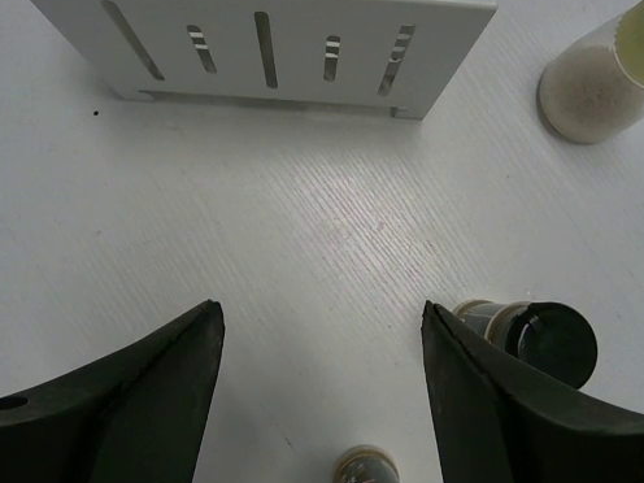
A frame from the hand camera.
From the spot at pixel (305, 287), how far is the spot at pixel (499, 455) in millimeters? Answer: 239
From the spot at pixel (48, 260), how far is the spot at pixel (259, 177) in millimeters? Answer: 136
From the spot at pixel (107, 338), how far is the spot at pixel (191, 236) in millimeters? Answer: 78
How far is the spot at pixel (499, 455) from where the picture was taken in millimeters? Answer: 77
